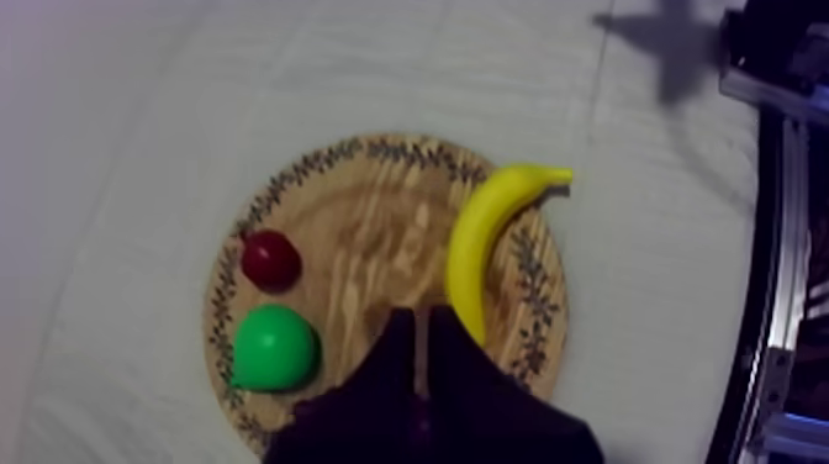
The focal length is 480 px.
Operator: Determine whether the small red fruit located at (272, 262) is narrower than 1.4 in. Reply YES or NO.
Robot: NO
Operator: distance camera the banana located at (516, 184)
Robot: 0.361 m
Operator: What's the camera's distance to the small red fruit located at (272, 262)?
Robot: 0.400 m
